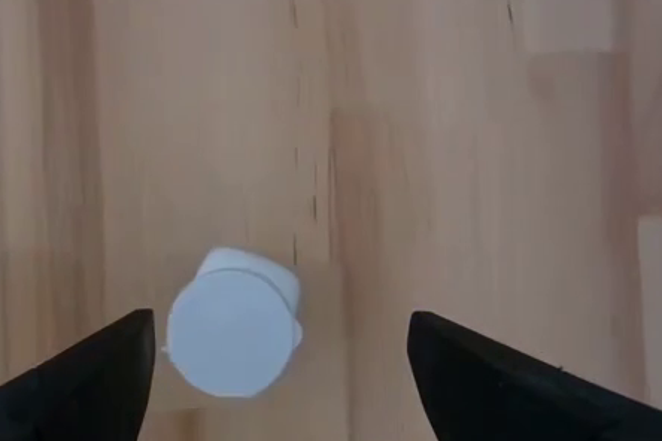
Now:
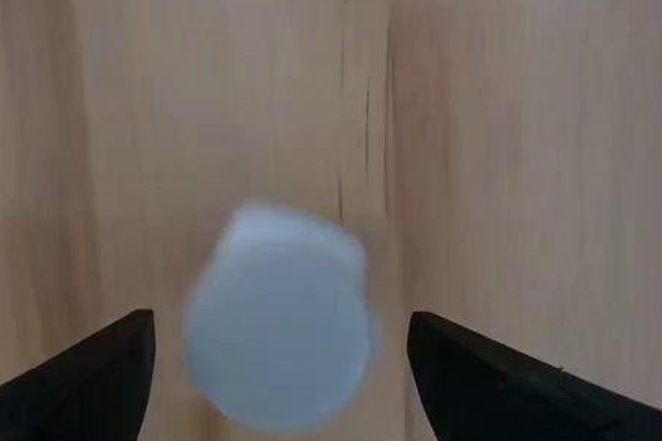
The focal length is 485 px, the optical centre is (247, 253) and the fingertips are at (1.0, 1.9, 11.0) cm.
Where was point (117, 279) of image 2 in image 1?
[117, 306]
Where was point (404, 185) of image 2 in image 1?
[344, 238]
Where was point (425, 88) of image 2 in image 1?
[360, 171]
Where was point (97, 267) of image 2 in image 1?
[103, 298]
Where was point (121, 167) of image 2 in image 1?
[126, 220]
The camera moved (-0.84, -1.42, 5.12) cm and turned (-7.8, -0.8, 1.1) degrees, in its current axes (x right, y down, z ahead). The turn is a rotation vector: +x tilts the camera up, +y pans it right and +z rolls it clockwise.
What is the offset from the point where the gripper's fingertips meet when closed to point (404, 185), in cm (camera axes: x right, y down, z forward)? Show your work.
In image 1: (344, 238)
Lens distortion: small
Without the rotation = (344, 238) rotated by (7.8, 0.8, -1.1) degrees = (352, 169)
Disparity in x = 352 - 404 = -52 px
Pixels from centre = 352 - 247 = 105 px
Depth = (focal length * move right - pixels from centre * move ahead) / disparity = (485 * (-0.84) - 105 * 5.12) / (-52) = (-407.4 - 537.6) / (-52) = -945 / (-52) = 18.2 cm
Right of the camera = (x - centre x) * depth / focal length = (404 - 247) * 18.2 / 485 = 5.9 cm
Down from the camera = (y - centre y) * depth / focal length = (185 - 253) * 18.2 / 485 = -2.6 cm
Offset = (right, down, depth) - fingertips = (5.9, -2.6, 18.2) - (1.0, 1.9, 11.0) = (4.9, -4.5, 7.2) cm
Between the fingers? no
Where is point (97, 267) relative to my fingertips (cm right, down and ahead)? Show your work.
In image 1: (103, 298)
Lens distortion: small
Without the rotation = (103, 298) rotated by (7.8, 0.8, -1.1) degrees = (111, 234)
Disparity in y = 234 - 267 = -33 px
Pixels from centre = 234 - 253 = -19 px
Depth = (focal length * move down - pixels from centre * move ahead) / disparity = (485 * (-1.42) - (-19) * 5.12) / (-33) = (-688.7 - (-97.28)) / (-33) = -591.42 / (-33) = 17.9 cm
Right of the camera = (x - centre x) * depth / focal length = (97 - 247) * 17.9 / 485 = -5.5 cm
Down from the camera = (y - centre y) * depth / focal length = (267 - 253) * 17.9 / 485 = 0.5 cm
Offset = (right, down, depth) - fingertips = (-5.5, 0.5, 17.9) - (1.0, 1.9, 11.0) = (-6.5, -1.4, 6.9) cm
Between the fingers? no
